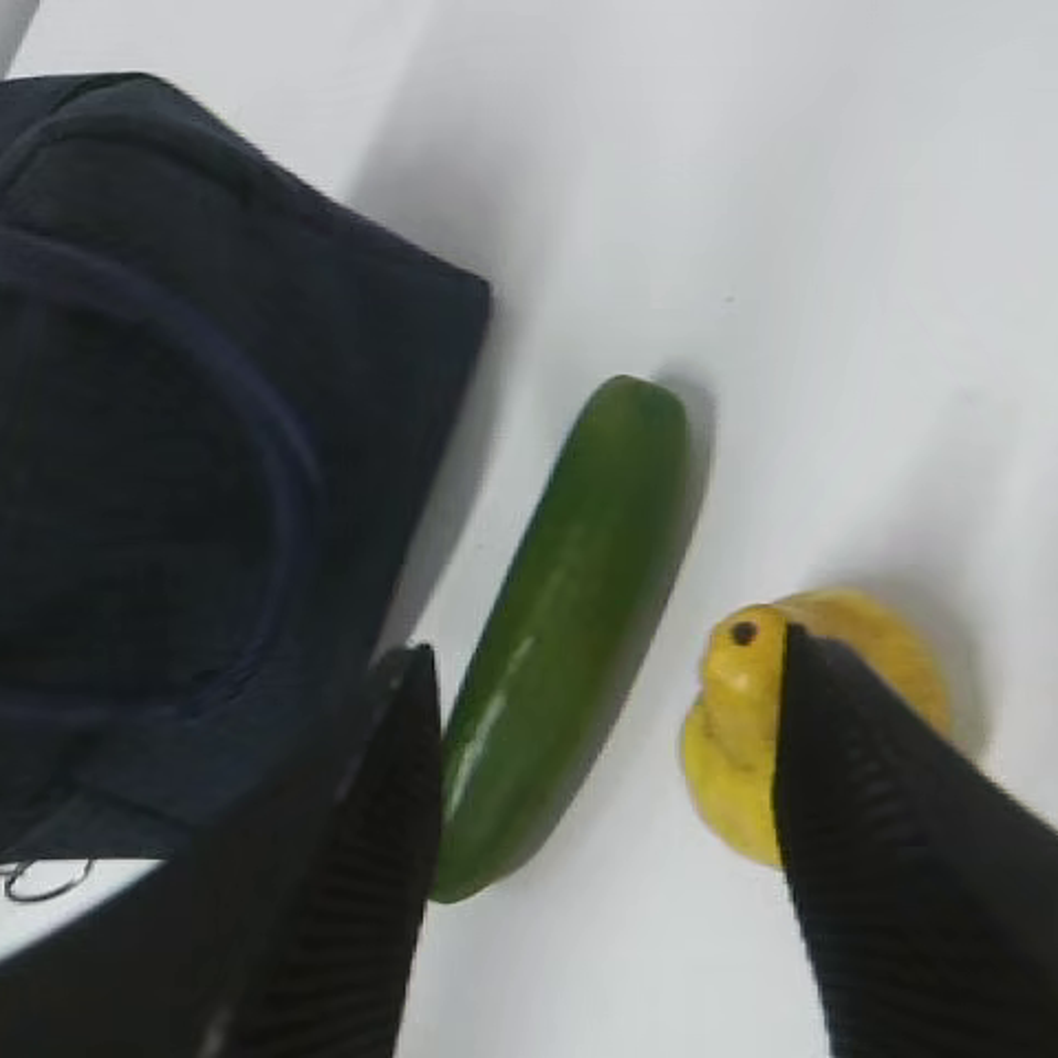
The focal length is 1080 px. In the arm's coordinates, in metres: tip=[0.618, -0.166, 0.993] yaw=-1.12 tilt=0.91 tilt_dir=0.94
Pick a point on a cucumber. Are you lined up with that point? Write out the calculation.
Cucumber: at (574, 629)
Spot straight below the gripper: (993, 805)
Error right in the picture ≈ -0.112 m
Error up in the picture ≈ 0.054 m
Picture right, in the arm's axes = (cos(yaw), sin(yaw)) = (cos(-1.12), sin(-1.12)) = (0.436, -0.900)
Picture up, in the arm's axes = (-sin(yaw), cos(yaw)) = (0.900, 0.436)
Move = error right · picture right + error up · picture up = -0.112 · (0.436, -0.900) + 0.054 · (0.900, 0.436) = (0.000, 0.124) m
Target = tip + move = (0.618, -0.166) + (0.000, 0.124) = (0.618, -0.042) m
Length of the move = √(0.000² + 0.124²) = 0.124 m
Lined up (within 0.02 m)? 0.124 ≥ 0.02, so no
